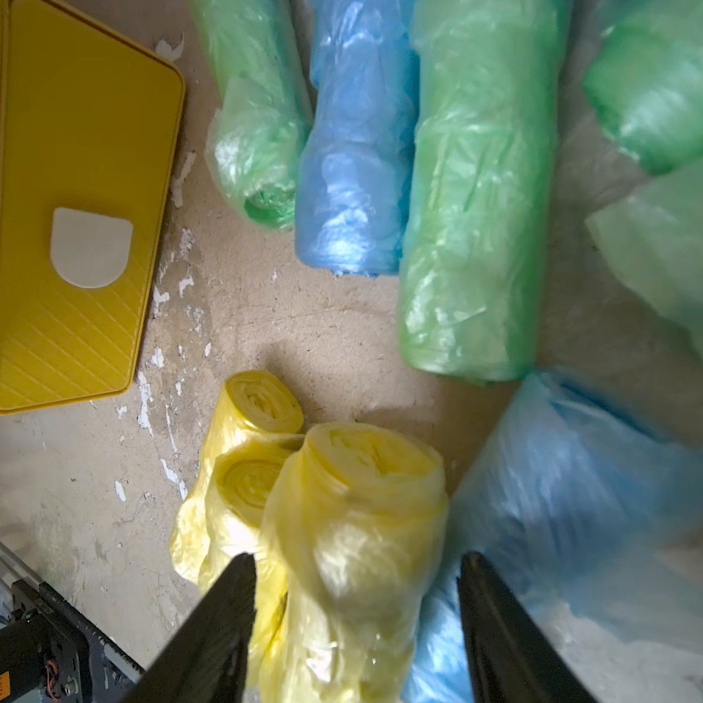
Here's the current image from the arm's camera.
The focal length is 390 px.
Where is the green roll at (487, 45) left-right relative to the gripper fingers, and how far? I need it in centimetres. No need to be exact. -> The left/right gap between the gripper fingers and the green roll at (487, 45) measures 3 cm right.
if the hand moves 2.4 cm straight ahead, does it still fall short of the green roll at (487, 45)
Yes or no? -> yes
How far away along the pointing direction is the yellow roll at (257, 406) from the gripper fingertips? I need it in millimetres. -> For the fingertips to be even with the yellow roll at (257, 406), the arm must advance 76 mm.
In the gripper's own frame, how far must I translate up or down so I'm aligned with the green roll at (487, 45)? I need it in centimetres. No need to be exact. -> The TCP, moving up or down in gripper coordinates to center on the green roll at (487, 45), needs to go 11 cm up.
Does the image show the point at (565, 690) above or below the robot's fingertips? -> In the image, the point at (565, 690) is below the robot's fingertips.
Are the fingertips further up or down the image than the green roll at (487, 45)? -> The fingertips are further down in the image.
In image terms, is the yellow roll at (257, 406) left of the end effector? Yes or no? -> yes
